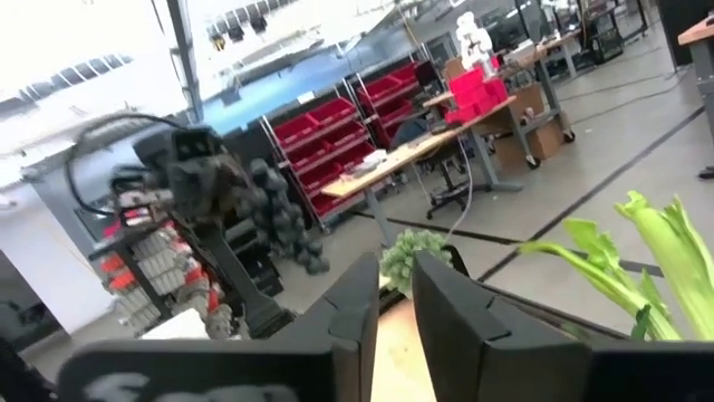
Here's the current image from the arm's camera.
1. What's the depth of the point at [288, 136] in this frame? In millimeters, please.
4371
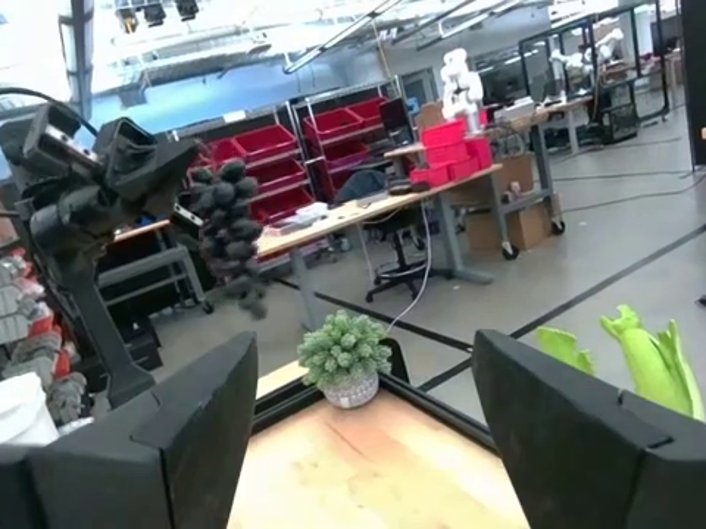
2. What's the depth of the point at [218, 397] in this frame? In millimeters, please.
75
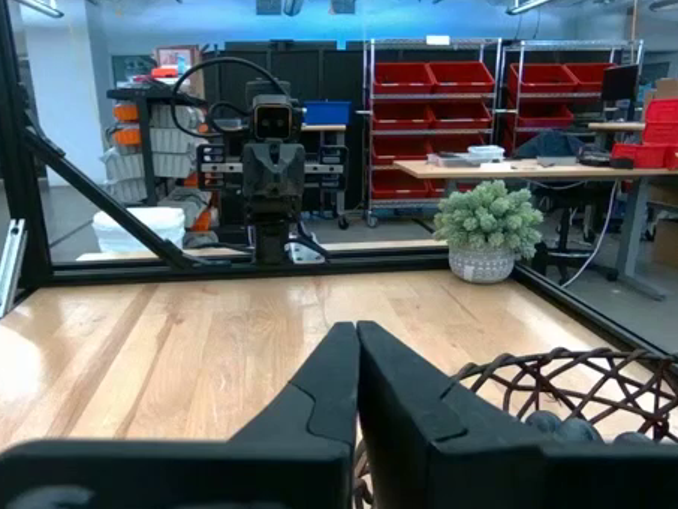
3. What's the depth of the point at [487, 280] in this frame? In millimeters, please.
711
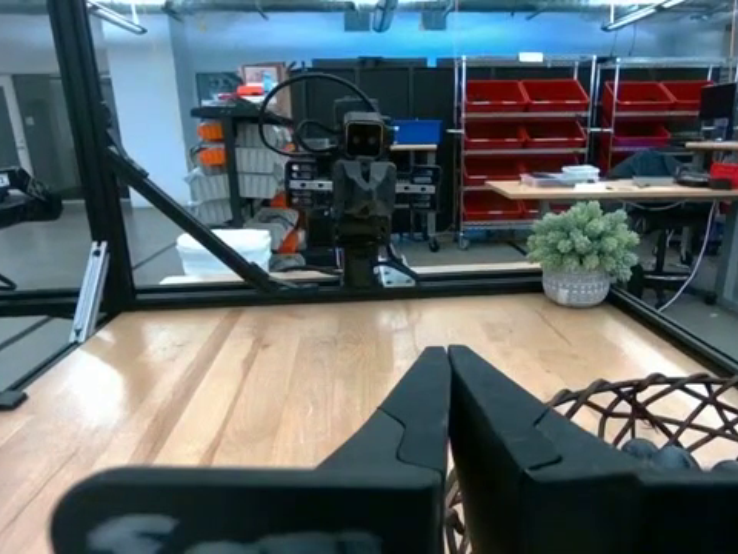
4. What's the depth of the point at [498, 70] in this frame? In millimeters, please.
4295
